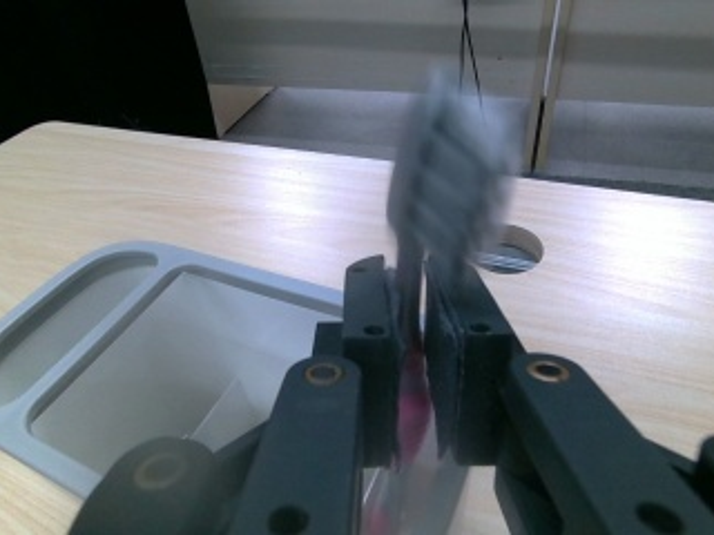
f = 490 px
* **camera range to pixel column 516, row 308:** 0.283 meters
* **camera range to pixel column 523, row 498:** 0.069 meters
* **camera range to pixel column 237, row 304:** 0.176 meters
